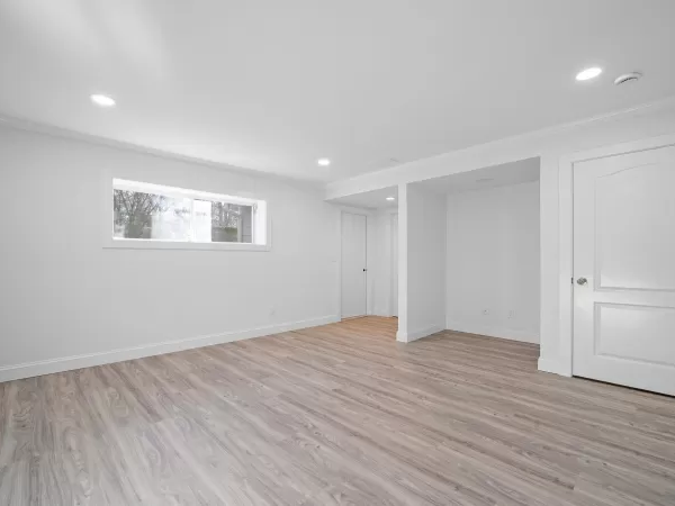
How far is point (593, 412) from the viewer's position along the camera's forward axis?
2.51 m

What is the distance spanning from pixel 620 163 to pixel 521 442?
2.62 metres

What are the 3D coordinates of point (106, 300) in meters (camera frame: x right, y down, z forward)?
(-2.58, 0.53, 3.83)

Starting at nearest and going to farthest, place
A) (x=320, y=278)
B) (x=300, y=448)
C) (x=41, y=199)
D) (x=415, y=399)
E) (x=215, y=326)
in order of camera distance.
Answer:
(x=300, y=448) → (x=415, y=399) → (x=41, y=199) → (x=215, y=326) → (x=320, y=278)

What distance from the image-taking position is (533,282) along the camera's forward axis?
4.62m

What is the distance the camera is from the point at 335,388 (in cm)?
303

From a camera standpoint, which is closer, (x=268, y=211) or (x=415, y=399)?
(x=415, y=399)

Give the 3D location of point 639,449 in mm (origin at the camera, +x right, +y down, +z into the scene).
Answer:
(1829, 1188, 2007)

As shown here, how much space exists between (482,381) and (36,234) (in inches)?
180

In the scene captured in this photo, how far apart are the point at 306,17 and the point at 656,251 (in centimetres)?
332

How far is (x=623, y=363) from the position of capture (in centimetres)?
301

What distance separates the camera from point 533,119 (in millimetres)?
3150

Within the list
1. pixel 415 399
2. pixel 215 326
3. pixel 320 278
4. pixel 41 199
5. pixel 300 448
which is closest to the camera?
pixel 300 448

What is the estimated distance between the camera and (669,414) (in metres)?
2.46

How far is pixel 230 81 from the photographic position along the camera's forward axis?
253 centimetres

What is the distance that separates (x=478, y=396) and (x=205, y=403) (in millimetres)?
2252

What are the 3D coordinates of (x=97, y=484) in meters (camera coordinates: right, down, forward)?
(-1.22, 1.18, 1.75)

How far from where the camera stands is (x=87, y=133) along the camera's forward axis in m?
3.55

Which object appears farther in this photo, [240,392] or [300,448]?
[240,392]

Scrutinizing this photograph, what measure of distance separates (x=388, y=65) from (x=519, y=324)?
13.3 feet

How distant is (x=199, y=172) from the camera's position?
15.1 ft

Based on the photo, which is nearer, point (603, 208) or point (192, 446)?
point (192, 446)

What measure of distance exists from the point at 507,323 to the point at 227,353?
3.91m
